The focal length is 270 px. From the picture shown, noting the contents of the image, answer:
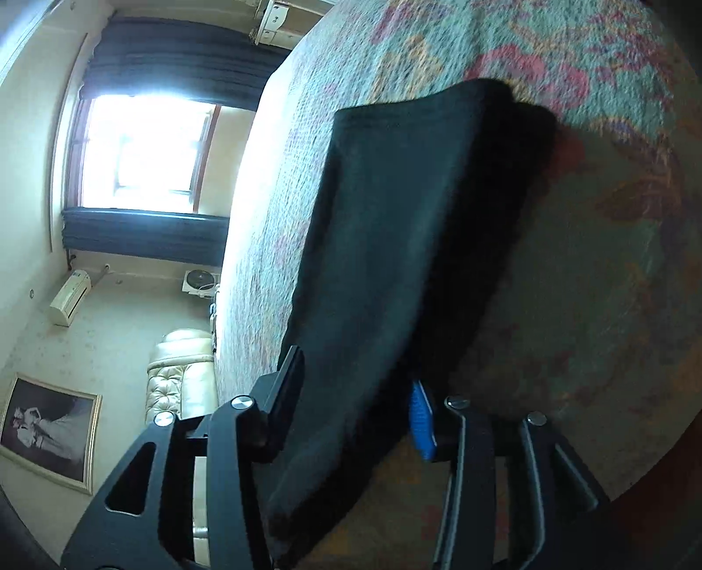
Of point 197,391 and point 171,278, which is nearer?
point 197,391

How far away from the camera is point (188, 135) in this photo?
236.0 cm

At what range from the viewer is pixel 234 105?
218.3 cm

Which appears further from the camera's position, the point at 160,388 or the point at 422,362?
the point at 160,388

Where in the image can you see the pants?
(404, 228)

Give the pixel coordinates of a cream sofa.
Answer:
[184,373]

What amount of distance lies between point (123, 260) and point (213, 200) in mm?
1496

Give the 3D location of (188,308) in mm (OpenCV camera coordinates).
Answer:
(-1740, 247, 2480)

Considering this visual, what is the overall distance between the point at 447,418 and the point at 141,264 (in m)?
3.776

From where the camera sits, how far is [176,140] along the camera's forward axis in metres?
2.328

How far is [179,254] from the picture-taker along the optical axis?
282.3 centimetres

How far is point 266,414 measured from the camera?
74mm

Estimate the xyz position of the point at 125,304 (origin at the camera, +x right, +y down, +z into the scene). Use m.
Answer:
(-2.539, 0.216, 2.205)

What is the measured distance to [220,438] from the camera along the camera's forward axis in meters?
0.057

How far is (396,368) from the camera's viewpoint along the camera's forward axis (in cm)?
10.9

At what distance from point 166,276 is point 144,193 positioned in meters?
1.134

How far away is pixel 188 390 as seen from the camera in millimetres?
1468

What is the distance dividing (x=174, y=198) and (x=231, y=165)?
0.891 m

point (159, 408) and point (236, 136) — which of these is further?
point (236, 136)

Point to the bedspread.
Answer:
[614,66]
